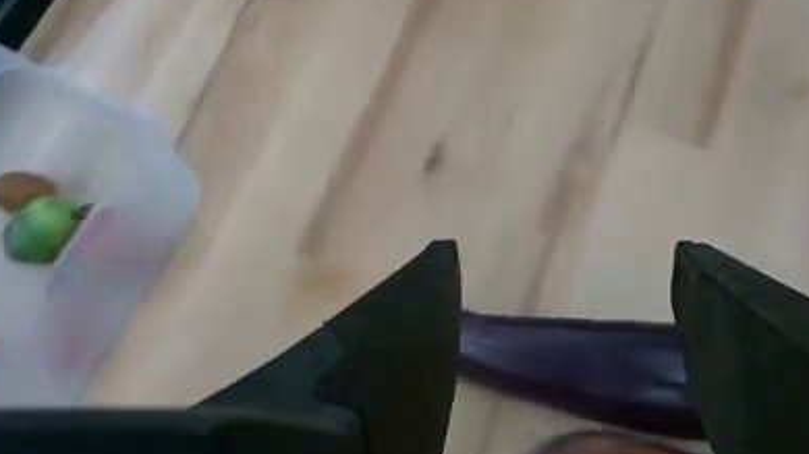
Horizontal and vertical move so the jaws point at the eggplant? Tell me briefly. Correction is 1 in right and 4 in down.
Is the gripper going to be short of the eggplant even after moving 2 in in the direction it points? yes
